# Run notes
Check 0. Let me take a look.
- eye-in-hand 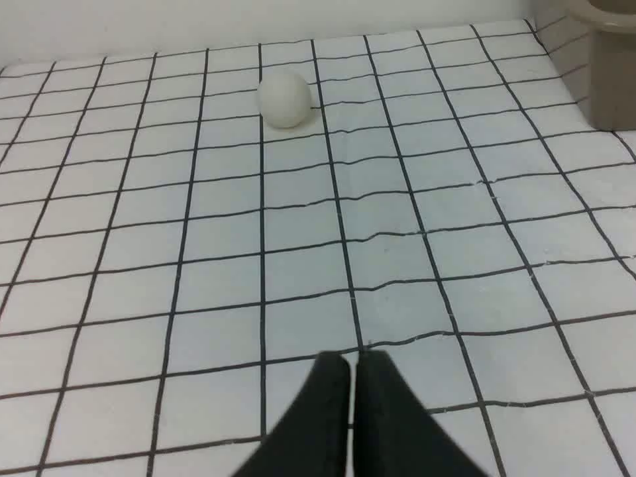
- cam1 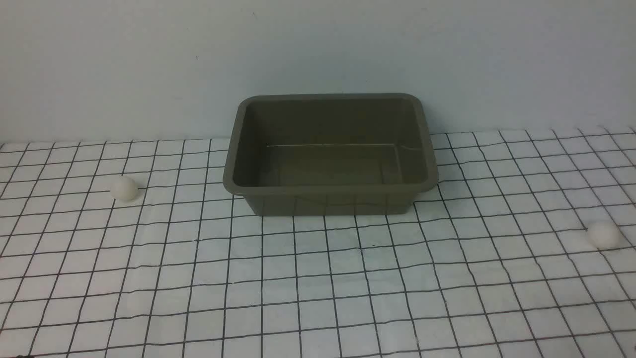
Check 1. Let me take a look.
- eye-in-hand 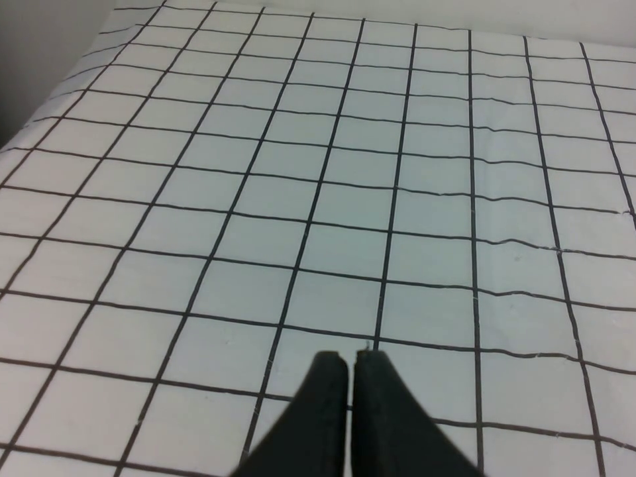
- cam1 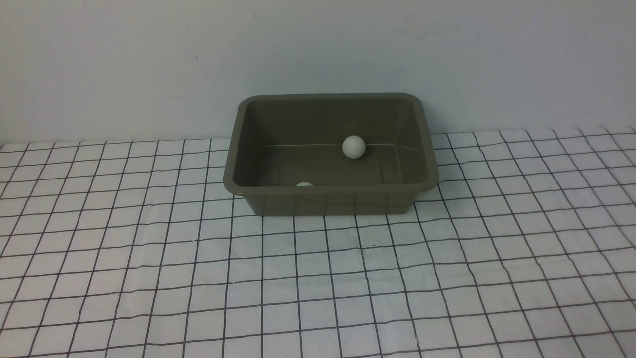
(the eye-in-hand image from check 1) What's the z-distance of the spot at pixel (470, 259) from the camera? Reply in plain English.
I'd say 12.8 inches.
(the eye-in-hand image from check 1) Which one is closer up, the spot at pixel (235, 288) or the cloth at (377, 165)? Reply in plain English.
The closer one is the spot at pixel (235, 288).
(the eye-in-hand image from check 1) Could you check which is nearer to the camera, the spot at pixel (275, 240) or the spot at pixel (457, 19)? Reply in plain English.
The spot at pixel (275, 240) is closest.
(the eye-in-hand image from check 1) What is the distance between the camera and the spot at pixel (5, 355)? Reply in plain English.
Depth: 10.9 inches.
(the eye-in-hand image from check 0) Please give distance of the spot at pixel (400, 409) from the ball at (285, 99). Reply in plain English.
~14.1 inches
